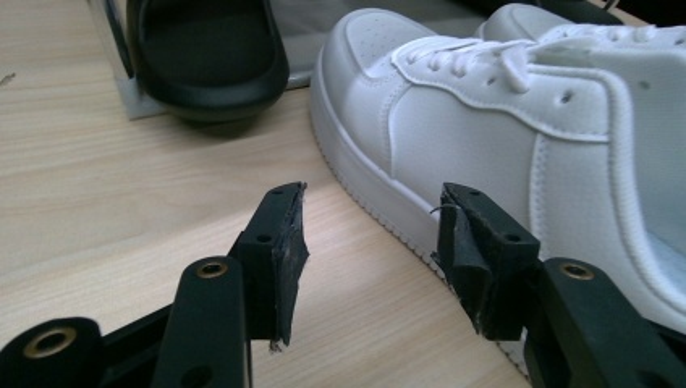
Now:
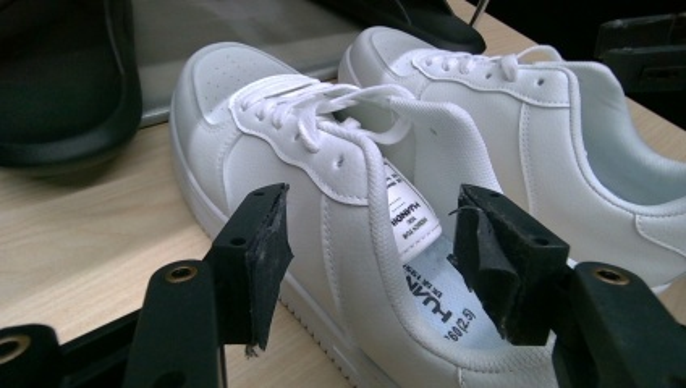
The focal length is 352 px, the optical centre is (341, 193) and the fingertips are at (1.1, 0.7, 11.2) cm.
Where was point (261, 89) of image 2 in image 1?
[425, 45]
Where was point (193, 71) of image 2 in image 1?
[345, 32]
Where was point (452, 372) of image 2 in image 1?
out of view
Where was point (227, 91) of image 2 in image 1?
[383, 49]
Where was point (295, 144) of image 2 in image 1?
[490, 88]
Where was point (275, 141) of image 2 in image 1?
[459, 88]
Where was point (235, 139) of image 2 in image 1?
[402, 91]
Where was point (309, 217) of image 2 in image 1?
[512, 162]
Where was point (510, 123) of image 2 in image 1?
out of view
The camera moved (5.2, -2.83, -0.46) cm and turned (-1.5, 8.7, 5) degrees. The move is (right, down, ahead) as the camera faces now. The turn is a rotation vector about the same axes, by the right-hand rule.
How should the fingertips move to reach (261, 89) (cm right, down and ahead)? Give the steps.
In image 1: (425, 45)
Lens distortion: small
Without the rotation = (425, 45) rotated by (1.5, -8.7, -5) degrees = (357, 33)
Shift in x = 357 - 261 = 96 px
Pixels from centre = 357 - 341 = 16 px
Depth = (focal length · move right - pixels from centre · move ahead) / shift = (352 · 5.2 - 16 · (-0.46)) / 96 = (1830.4 - (-7.36)) / 96 = 1837.76 / 96 = 19.1 cm
Right of the camera = (x - centre x) · depth / focal length = (261 - 341) · 19.1 / 352 = -4.3 cm
Down from the camera = (y - centre y) · depth / focal length = (89 - 193) · 19.1 / 352 = -5.6 cm
Offset = (right, down, depth) - fingertips = (-4.3, -5.6, 19.1) - (1.1, 0.7, 11.2) = (-5.4, -6.3, 7.9) cm
Is that point where the fingertips would close? no
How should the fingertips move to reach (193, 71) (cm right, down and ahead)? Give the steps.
In image 1: (345, 32)
Lens distortion: small
Without the rotation = (345, 32) rotated by (1.5, -8.7, -5) degrees = (276, 21)
Shift in x = 276 - 193 = 83 px
Pixels from centre = 276 - 341 = -65 px
Depth = (focal length · move right - pixels from centre · move ahead) / shift = (352 · 5.2 - (-65) · (-0.46)) / 83 = (1830.4 - 29.9) / 83 = 1800.5 / 83 = 21.7 cm
Right of the camera = (x - centre x) · depth / focal length = (193 - 341) · 21.7 / 352 = -9.1 cm
Down from the camera = (y - centre y) · depth / focal length = (71 - 193) · 21.7 / 352 = -7.5 cm
Offset = (right, down, depth) - fingertips = (-9.1, -7.5, 21.7) - (1.1, 0.7, 11.2) = (-10.2, -8.2, 10.5) cm
Is that point where the fingertips would close? no
